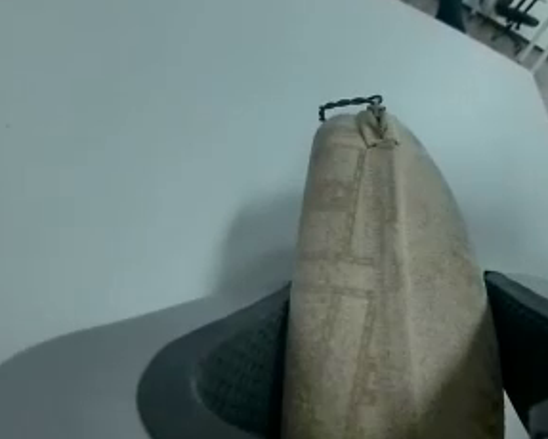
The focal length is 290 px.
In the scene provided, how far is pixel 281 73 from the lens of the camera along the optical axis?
23.1 centimetres

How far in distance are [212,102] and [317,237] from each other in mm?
156

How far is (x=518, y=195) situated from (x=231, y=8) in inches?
13.78

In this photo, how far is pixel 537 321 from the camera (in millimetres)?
53

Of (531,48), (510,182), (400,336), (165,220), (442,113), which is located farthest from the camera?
(531,48)

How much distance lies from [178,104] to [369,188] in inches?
6.48

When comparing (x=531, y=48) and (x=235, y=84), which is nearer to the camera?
(x=235, y=84)

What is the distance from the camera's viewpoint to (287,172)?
0.187m

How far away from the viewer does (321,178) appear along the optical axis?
0.101 metres

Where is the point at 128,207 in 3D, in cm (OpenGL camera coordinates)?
(-8.0, 0.4, -16.8)

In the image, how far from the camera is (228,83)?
219 millimetres

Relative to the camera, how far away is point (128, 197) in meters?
0.170

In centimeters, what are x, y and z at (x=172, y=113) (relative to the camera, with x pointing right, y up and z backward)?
(-7.3, 6.8, -19.9)

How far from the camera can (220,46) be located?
0.238 metres

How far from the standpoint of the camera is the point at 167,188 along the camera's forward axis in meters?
0.175

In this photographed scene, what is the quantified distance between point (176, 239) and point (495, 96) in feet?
1.202

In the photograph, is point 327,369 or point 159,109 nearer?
point 327,369

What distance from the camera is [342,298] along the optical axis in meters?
0.080

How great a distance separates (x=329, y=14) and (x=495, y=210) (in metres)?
0.299

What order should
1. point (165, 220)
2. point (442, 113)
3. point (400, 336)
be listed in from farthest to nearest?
point (442, 113) → point (165, 220) → point (400, 336)

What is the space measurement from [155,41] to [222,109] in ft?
0.347

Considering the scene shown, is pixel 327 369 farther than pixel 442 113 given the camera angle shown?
No

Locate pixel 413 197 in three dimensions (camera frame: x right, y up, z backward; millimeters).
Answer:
(45, 6, -88)
